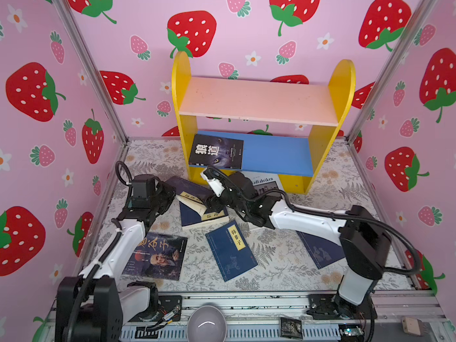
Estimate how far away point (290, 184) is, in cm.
101.9
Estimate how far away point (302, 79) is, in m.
1.03
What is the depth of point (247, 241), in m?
0.90
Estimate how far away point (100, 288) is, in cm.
41.2
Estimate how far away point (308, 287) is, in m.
0.80
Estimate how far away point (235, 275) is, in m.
0.81
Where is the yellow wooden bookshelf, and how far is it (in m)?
(193, 98), 0.793 m
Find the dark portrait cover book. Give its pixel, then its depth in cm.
(161, 256), 84.9 cm
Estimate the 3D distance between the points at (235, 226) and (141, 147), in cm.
63.5
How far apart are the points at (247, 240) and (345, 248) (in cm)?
46.1
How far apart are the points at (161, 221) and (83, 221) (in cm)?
30.3
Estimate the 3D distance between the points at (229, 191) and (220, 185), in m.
0.07
